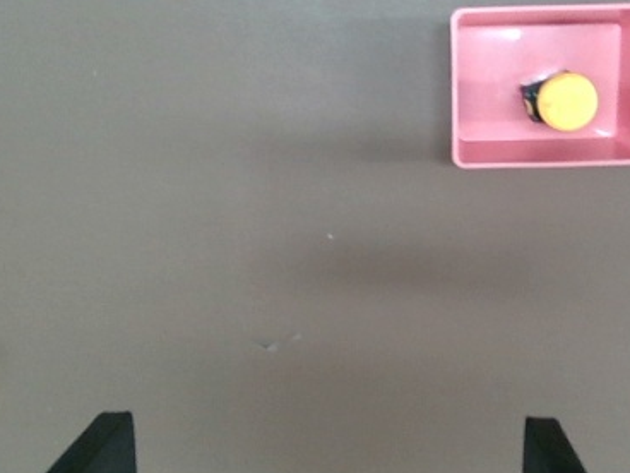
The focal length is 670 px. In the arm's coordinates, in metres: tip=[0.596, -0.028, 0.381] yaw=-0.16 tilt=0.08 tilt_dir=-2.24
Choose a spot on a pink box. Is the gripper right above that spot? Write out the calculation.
Pink box: pixel (495, 131)
Spot straight below the gripper: (378, 181)
Error right in the picture: about 0.094 m
Error up in the picture: about 0.040 m
Picture right, in the arm's axes = (cos(yaw), sin(yaw)) = (cos(-0.16), sin(-0.16)) = (0.987, -0.159)
Picture up, in the arm's axes = (-sin(yaw), cos(yaw)) = (0.159, 0.987)
Move = error right * picture right + error up * picture up = 0.094 * (0.987, -0.159) + 0.040 * (0.159, 0.987) = (0.099, 0.025) m
Target = tip + move = (0.596, -0.028) + (0.099, 0.025) = (0.695, -0.003) m
Distance to move = sqrt(0.099^2 + 0.025^2) = 0.102 m
Lined up (within 0.02 m)? 0.102 >= 0.02, so no
